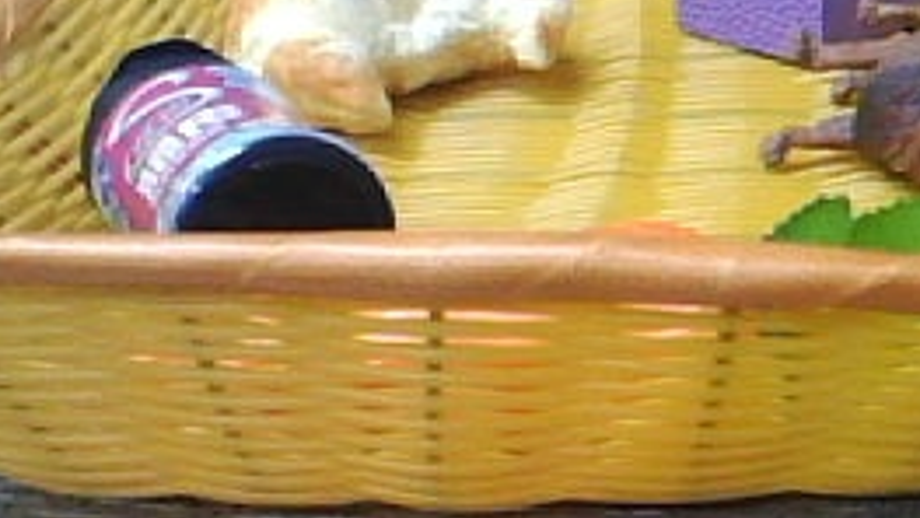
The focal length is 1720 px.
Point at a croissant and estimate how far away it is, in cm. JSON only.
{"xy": [369, 1], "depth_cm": 48.7}
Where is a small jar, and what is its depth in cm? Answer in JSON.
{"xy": [197, 148], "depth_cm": 34.7}
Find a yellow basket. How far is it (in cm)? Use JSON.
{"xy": [501, 351], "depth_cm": 26.6}
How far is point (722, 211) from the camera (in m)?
0.436
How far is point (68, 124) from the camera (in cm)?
42.0
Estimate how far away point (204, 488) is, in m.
0.302
